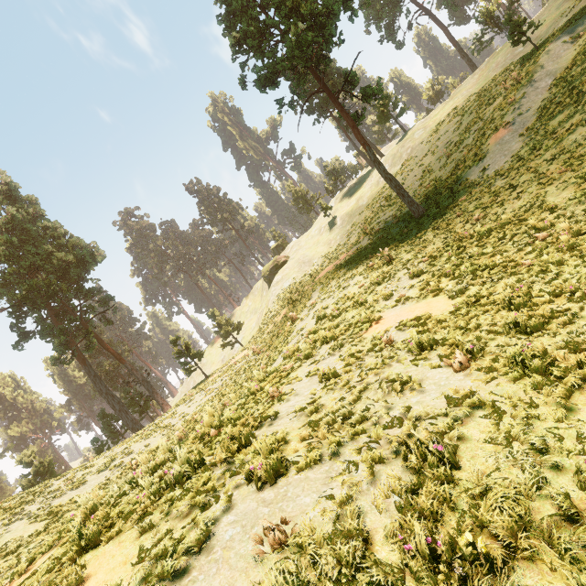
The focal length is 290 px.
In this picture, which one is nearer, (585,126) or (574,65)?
(585,126)

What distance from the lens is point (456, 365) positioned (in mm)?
5383

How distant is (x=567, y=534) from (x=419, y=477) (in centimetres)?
125

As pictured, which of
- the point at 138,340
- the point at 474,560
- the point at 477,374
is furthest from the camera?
the point at 138,340

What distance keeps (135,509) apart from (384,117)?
52.8 meters

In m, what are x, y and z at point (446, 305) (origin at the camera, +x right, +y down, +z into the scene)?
(4.58, 0.37, 8.76)

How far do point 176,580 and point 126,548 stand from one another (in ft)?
4.12

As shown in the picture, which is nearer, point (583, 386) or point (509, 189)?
point (583, 386)

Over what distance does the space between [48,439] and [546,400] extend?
9370cm

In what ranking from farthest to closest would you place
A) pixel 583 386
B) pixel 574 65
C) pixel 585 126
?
pixel 574 65 > pixel 585 126 > pixel 583 386

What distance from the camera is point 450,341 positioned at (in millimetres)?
6375

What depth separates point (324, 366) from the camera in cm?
844

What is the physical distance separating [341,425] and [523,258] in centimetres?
779

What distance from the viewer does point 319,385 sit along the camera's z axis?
23.4 ft

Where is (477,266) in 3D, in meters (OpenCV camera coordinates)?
(6.15, -0.87, 9.77)

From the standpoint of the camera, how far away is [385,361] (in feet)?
22.4

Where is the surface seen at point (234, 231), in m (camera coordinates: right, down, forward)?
(-14.96, -15.90, 75.38)

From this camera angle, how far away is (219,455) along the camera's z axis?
518 cm

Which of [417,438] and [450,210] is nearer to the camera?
[417,438]

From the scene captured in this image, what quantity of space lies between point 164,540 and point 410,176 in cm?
3297

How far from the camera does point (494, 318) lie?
22.2 feet

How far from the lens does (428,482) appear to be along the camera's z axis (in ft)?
10.5

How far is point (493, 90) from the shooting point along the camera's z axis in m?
24.6
